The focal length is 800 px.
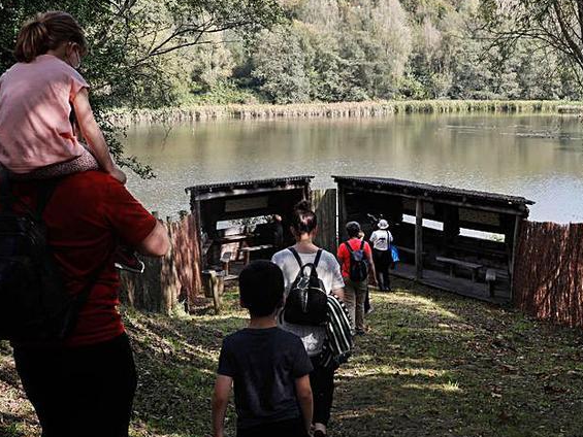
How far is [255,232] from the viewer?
62.8ft

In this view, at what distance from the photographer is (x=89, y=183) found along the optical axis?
2.63 meters

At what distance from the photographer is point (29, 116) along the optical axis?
8.52ft

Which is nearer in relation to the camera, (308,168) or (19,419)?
(19,419)

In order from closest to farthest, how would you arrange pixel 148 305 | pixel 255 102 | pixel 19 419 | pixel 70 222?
pixel 70 222
pixel 19 419
pixel 148 305
pixel 255 102

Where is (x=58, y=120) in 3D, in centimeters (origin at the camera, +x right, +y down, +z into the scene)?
(-74, -31, 261)

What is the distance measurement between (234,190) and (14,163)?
15313mm

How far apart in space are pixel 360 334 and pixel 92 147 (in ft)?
29.5

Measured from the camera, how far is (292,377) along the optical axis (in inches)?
143

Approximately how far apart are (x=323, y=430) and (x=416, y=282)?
41.5ft

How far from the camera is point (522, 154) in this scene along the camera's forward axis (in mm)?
46976

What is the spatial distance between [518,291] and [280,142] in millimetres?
38827

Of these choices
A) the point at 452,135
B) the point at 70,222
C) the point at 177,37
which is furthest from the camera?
the point at 452,135

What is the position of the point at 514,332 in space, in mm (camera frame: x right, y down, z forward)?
(3659, 1876, 12905)

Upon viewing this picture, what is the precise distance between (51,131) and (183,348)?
7.48 metres

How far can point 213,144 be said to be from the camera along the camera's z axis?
51.1m

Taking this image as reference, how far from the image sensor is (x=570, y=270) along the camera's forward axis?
43.2ft

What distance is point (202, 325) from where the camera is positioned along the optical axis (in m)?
12.6

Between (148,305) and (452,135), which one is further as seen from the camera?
(452,135)

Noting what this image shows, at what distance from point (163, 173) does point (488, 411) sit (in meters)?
32.2

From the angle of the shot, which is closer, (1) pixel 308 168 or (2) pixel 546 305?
(2) pixel 546 305

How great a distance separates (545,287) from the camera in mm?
14001

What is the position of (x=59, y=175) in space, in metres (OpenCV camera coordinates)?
(-0.74, -0.14, 2.62)
